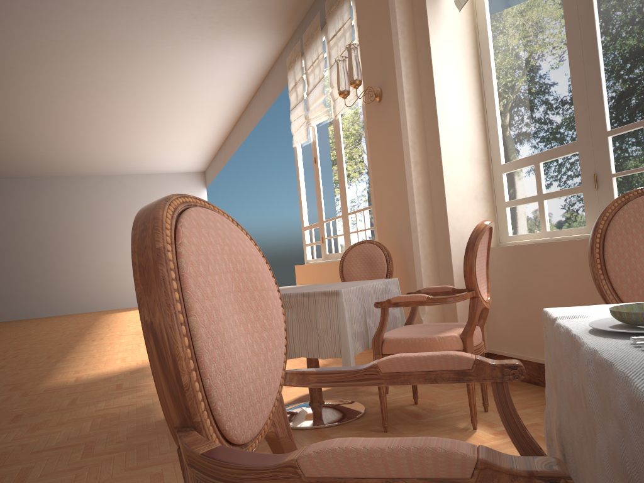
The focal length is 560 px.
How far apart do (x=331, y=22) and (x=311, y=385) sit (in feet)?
18.5

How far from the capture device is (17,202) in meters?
15.8

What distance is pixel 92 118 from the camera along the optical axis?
1080 centimetres

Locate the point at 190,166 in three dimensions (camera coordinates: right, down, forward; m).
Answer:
(-3.90, -2.42, 16.57)

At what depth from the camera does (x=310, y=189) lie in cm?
728

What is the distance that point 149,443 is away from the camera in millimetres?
2747

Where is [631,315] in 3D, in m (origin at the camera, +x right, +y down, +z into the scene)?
(0.39, 0.08, 0.70)

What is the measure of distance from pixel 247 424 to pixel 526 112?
2996 mm

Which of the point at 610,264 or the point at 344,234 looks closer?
the point at 610,264

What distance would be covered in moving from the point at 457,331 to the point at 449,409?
0.52 metres

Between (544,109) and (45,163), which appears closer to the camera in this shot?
(544,109)

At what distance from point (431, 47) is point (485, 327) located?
1.82 m

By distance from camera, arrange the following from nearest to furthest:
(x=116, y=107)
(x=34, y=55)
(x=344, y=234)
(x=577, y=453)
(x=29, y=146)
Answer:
(x=577, y=453)
(x=344, y=234)
(x=34, y=55)
(x=116, y=107)
(x=29, y=146)

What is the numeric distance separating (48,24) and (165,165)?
30.6 feet

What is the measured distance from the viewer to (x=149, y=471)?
7.66 ft

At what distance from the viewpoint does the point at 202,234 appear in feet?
2.60

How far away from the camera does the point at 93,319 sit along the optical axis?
12.7 metres

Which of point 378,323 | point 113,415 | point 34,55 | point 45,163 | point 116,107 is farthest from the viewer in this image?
point 45,163

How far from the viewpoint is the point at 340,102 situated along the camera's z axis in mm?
5884

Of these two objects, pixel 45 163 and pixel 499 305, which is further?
pixel 45 163

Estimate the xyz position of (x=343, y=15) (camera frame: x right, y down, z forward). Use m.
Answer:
(0.22, -2.36, 5.64)

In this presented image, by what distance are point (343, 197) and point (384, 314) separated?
12.1ft

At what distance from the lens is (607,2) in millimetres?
2680
